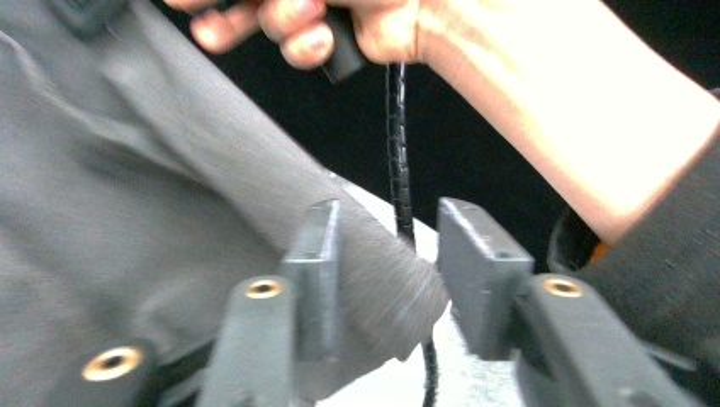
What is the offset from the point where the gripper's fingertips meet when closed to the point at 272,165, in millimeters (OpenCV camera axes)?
(-46, -22, 40)

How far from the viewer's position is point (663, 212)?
5.34 inches

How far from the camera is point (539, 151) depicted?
160 mm

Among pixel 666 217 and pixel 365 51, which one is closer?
pixel 666 217

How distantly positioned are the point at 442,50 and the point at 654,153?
9.6cm

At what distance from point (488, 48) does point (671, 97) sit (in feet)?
0.237

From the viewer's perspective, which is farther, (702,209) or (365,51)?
(365,51)

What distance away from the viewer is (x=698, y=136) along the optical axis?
13.6 cm

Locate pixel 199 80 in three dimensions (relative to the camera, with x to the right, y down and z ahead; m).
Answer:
(-0.070, -0.054, 0.162)

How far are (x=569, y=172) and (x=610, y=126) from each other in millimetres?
23

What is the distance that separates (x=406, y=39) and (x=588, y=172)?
0.100 meters

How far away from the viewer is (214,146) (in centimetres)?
16.2

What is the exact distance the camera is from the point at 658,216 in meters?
0.137

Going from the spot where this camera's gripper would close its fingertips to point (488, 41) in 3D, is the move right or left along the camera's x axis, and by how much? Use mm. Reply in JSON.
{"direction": "right", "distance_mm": 45}

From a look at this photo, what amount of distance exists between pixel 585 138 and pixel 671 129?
0.029m

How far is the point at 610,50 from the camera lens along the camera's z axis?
0.481 ft

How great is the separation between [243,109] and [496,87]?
11.0 cm

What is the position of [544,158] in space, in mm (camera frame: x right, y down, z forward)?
(82, -19, 160)

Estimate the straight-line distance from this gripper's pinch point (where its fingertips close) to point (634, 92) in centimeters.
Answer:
11.5

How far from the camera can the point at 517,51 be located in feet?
0.501

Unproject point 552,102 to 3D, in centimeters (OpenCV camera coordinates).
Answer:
(8.1, -4.2, 15.2)

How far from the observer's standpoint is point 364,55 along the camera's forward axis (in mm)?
191

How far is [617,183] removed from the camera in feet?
0.487
